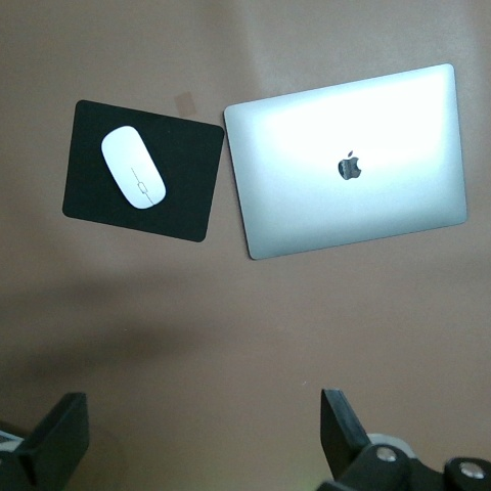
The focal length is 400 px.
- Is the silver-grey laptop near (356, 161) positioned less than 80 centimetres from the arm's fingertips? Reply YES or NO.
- YES
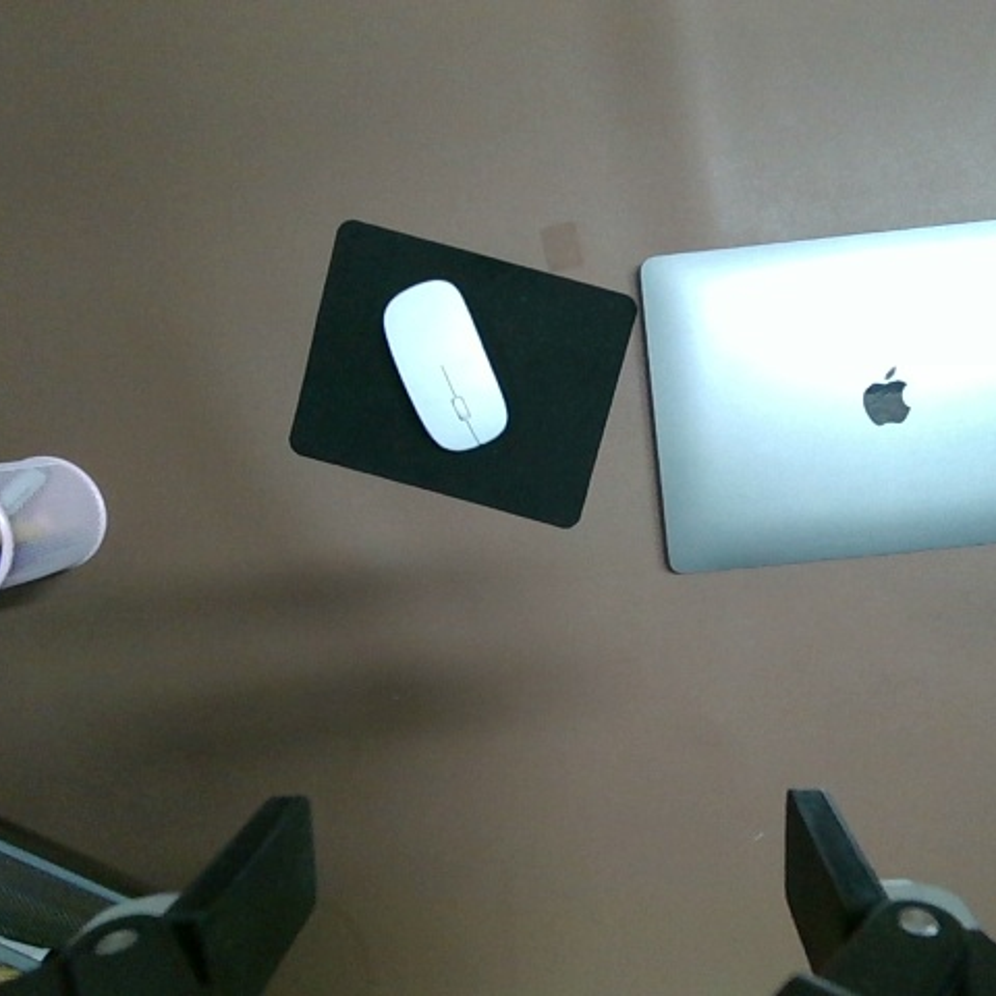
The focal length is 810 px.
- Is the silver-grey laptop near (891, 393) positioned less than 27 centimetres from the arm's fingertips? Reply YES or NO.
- NO
